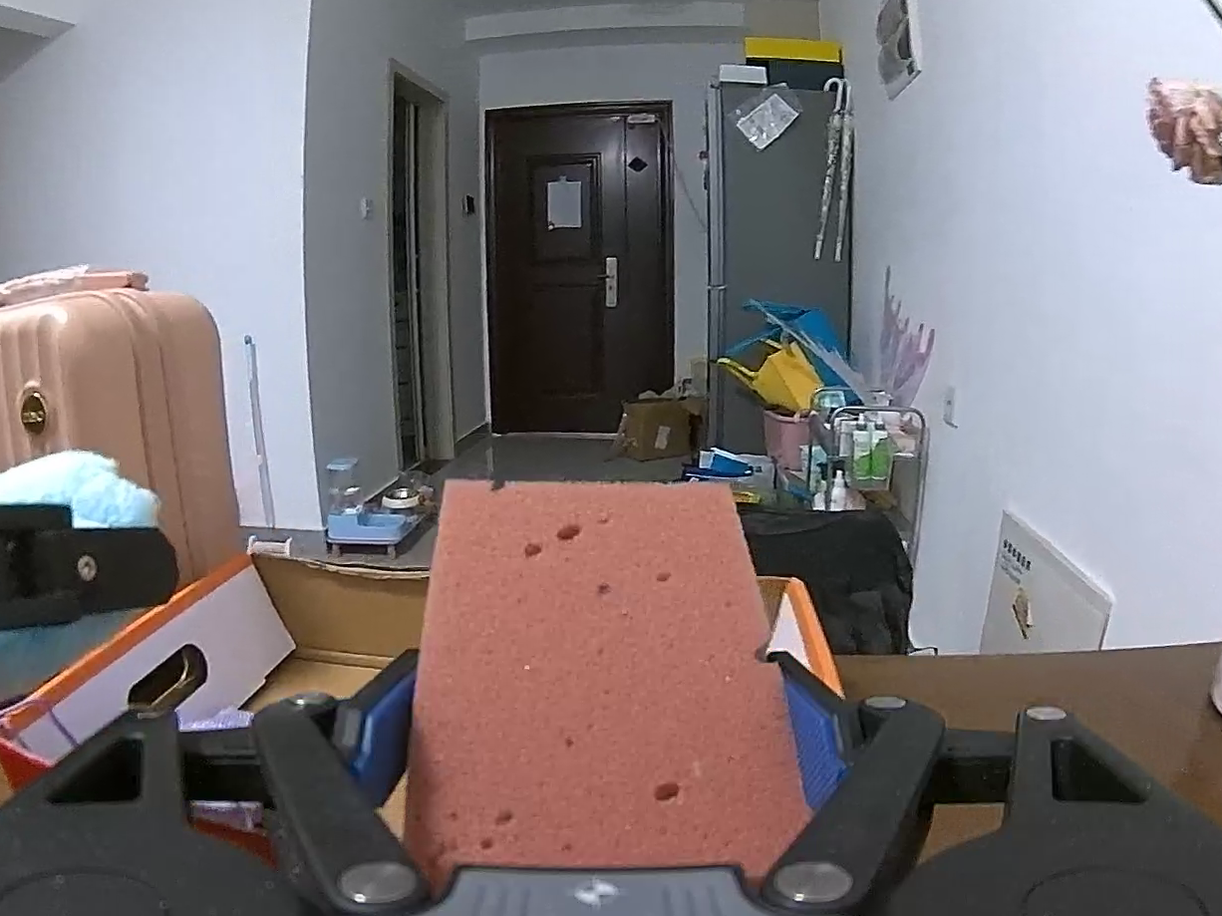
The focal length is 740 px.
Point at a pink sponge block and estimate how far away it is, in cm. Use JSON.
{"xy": [598, 669], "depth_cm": 12.5}
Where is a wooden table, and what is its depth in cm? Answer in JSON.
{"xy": [1047, 689], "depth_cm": 38.1}
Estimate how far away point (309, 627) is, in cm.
43.3
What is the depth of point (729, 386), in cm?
283.7
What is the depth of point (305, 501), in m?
2.72
